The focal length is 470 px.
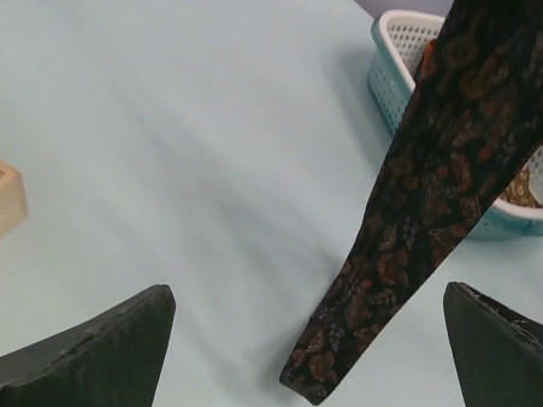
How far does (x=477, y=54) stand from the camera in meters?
0.209

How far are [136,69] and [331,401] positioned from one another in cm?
41.9

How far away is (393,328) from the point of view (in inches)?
17.55

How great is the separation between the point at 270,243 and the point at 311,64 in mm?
319

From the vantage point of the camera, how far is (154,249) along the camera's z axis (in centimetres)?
42.6

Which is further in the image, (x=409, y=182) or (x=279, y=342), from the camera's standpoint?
(x=279, y=342)

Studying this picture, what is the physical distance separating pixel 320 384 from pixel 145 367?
0.230 m

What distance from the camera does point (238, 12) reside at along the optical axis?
696 millimetres

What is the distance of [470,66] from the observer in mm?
213

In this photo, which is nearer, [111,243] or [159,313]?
[159,313]

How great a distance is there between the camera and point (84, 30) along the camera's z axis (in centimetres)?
57.5

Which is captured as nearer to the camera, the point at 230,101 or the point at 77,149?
the point at 77,149

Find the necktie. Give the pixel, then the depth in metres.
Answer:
[453,153], 0.226 metres

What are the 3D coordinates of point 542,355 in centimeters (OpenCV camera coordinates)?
(5.1, 2.8, 8.2)

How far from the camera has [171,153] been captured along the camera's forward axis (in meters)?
0.500

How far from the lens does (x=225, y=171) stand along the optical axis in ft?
1.658

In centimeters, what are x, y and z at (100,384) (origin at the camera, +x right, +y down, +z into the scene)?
(-3.6, 3.8, 10.0)

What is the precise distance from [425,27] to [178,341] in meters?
0.556
